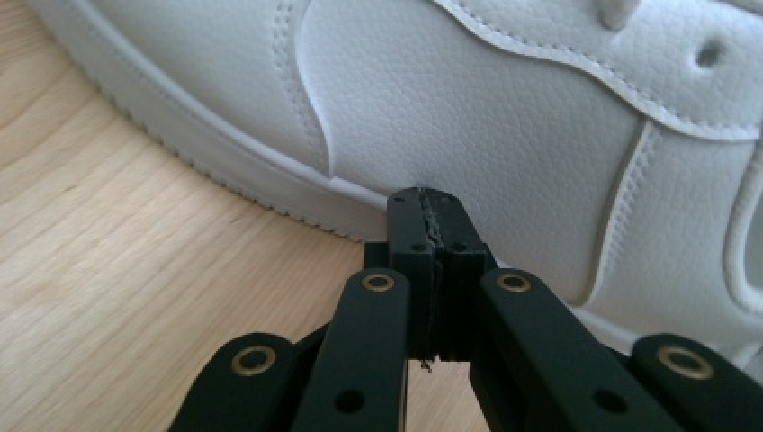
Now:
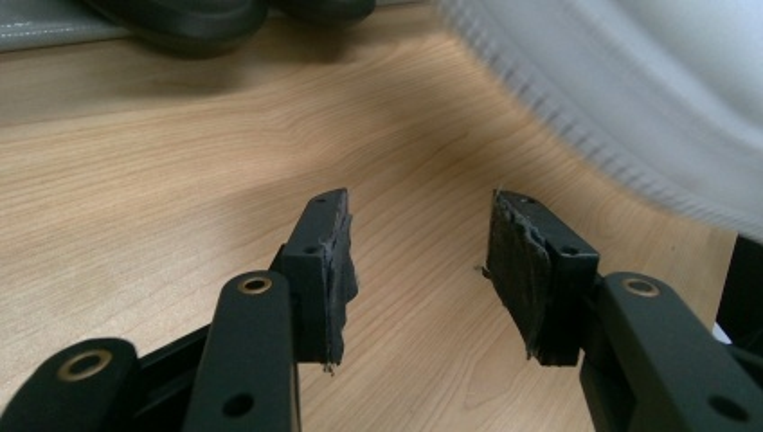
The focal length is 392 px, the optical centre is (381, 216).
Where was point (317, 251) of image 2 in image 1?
on the gripper
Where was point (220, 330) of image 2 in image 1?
on the gripper
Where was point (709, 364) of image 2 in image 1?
on the gripper
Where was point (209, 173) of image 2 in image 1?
out of view
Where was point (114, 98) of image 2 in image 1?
out of view
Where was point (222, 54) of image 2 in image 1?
out of view
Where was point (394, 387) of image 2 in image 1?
hidden
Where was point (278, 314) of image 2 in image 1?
on the gripper
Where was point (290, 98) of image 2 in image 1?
out of view
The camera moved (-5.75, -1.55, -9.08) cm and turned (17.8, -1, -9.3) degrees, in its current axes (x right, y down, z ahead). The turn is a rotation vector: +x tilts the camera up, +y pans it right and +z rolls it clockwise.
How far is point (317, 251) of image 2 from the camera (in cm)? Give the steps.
In image 1: it moves with the camera, so can't triangulate
Depth ~ 7.5 cm
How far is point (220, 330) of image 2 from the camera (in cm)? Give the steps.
In image 1: it moves with the camera, so can't triangulate
Depth ~ 6.0 cm
